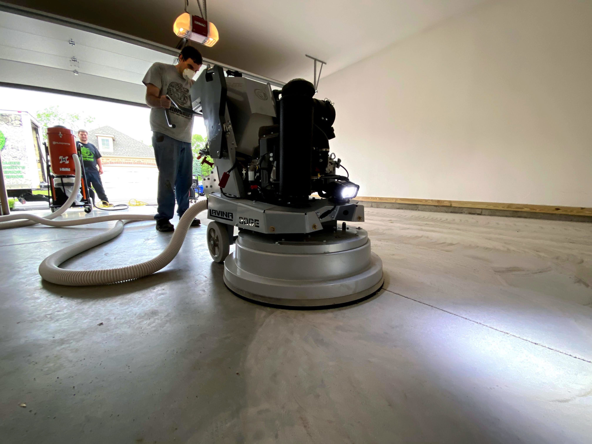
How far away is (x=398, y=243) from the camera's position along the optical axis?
1923 mm

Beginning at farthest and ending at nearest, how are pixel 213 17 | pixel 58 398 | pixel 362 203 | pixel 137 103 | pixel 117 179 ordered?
pixel 117 179 > pixel 137 103 > pixel 362 203 > pixel 213 17 > pixel 58 398

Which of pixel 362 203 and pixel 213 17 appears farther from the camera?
pixel 362 203

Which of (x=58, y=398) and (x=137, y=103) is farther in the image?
(x=137, y=103)

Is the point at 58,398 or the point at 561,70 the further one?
the point at 561,70

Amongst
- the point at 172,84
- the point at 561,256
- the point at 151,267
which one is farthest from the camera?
the point at 172,84

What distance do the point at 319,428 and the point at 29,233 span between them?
10.2 ft

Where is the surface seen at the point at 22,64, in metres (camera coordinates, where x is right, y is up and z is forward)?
(-4.54, 2.63, 4.09)

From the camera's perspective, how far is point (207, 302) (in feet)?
3.18

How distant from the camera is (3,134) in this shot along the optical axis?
6.13 meters

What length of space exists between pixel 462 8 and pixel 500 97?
4.73ft

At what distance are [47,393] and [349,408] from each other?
66cm

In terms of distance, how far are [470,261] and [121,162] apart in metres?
12.4

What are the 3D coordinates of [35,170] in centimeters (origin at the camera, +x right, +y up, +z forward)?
(-698, 138, 658)

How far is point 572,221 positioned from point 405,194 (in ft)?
6.75

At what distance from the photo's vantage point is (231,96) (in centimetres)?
129

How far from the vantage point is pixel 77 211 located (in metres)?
4.25

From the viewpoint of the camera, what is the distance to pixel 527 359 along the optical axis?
0.65 meters

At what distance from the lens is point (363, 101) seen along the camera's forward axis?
4.96m

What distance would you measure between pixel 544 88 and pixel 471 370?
4090 mm

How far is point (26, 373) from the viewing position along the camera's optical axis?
60cm

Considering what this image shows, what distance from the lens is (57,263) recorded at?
4.17 ft

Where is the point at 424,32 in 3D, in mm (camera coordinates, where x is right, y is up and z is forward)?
(2083, 3080, 3990)
